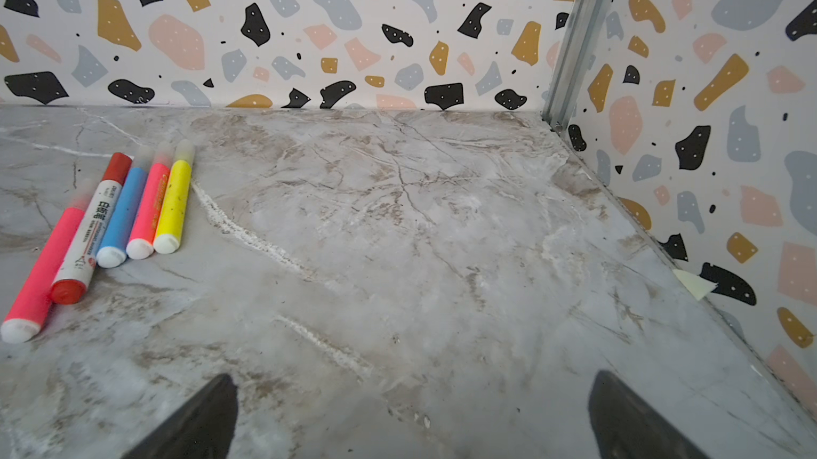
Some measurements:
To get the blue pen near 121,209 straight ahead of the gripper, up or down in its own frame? down
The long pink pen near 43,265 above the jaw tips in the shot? yes
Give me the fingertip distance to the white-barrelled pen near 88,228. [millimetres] around 271 mm
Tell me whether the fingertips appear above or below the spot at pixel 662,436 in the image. above
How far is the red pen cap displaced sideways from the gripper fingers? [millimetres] left by 247 mm
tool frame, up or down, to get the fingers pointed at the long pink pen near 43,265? down
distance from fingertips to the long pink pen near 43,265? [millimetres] around 264 mm
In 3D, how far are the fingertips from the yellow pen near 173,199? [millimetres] around 268 mm
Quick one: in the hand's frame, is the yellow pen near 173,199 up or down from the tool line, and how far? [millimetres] down by 48 mm
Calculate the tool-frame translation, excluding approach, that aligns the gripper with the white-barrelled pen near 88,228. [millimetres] left by 221 mm, then down by 48 mm
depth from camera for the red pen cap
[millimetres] around 303 mm
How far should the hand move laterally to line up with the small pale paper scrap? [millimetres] right by 228 mm
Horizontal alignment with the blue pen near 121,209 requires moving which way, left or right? left
